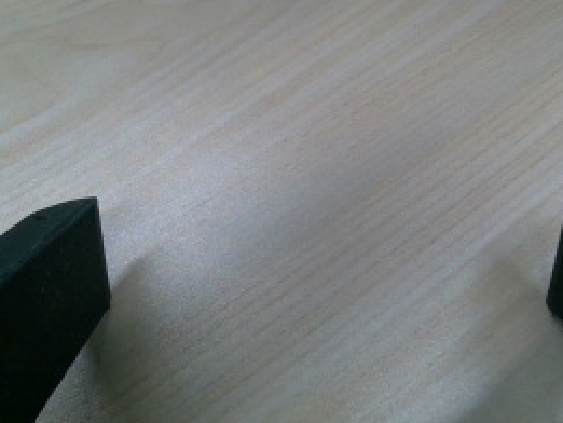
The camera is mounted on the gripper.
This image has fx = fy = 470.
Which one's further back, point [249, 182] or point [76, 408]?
Point [249, 182].
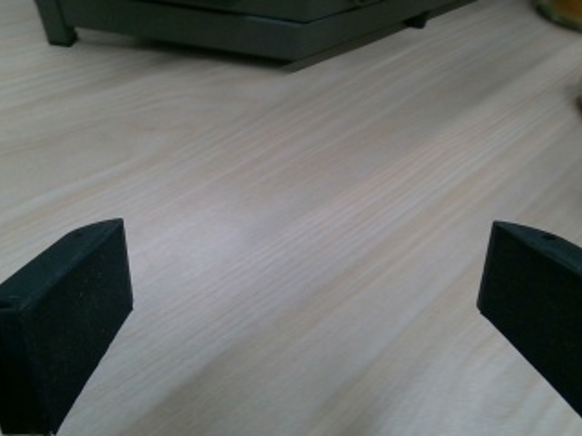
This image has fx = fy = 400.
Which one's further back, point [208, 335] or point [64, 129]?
Point [64, 129].
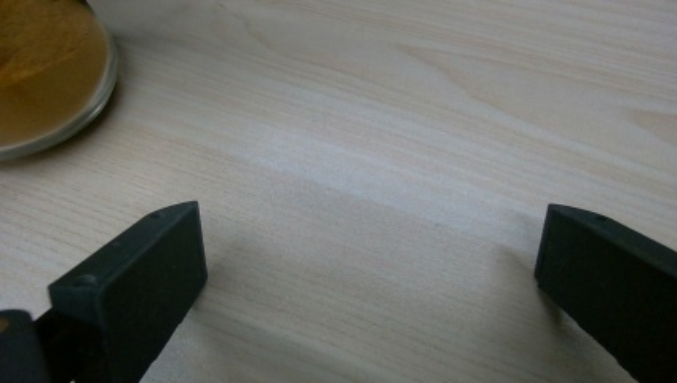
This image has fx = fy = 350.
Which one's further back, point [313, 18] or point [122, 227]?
Point [313, 18].
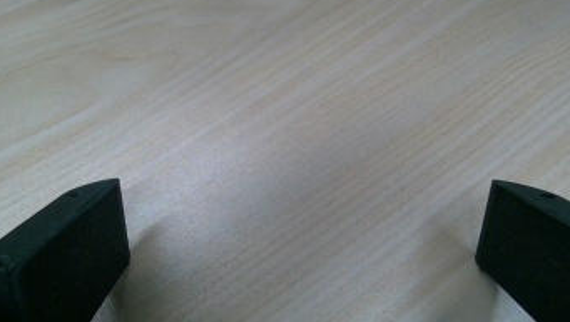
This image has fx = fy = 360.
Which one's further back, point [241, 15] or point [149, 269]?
Point [241, 15].
